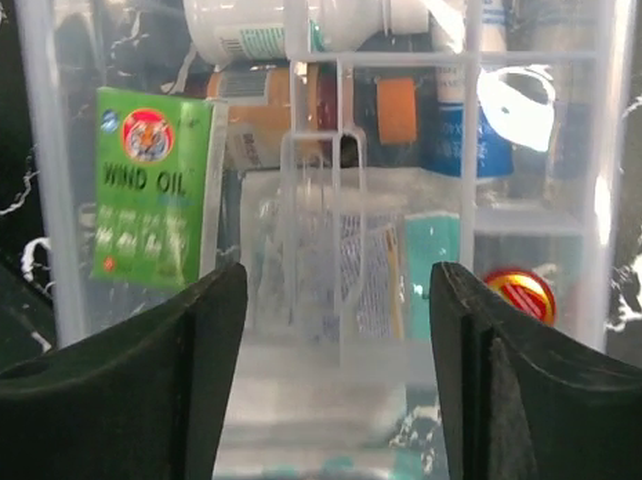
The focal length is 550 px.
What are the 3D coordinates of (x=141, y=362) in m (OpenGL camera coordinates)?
(-0.026, -0.018, -0.082)

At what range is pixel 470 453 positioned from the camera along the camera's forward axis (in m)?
0.10

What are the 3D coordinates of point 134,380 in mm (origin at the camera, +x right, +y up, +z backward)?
(-25, -19, -77)

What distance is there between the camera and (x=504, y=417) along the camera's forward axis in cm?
7.8

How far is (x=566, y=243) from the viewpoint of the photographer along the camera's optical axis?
0.15 m

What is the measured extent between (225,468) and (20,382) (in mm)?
126

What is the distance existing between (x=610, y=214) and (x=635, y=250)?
0.14 meters

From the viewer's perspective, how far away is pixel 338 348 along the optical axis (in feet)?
0.55

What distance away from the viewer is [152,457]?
0.274 ft

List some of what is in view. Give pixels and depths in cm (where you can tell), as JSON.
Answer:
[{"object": "red tin", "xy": [521, 295]}, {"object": "green WIND OIL packet", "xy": [152, 207], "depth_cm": 15.7}, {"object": "clear divided tray", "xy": [477, 55]}]

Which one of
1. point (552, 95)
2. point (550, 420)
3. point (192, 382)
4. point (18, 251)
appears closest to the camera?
point (550, 420)

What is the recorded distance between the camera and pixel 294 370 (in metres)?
0.17

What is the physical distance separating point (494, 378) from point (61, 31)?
0.474 feet

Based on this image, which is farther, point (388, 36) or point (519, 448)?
point (388, 36)

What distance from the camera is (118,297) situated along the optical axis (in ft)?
0.57

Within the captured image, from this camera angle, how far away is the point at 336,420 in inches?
6.85

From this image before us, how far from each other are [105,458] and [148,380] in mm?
14

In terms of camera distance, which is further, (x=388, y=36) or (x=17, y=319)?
(x=17, y=319)
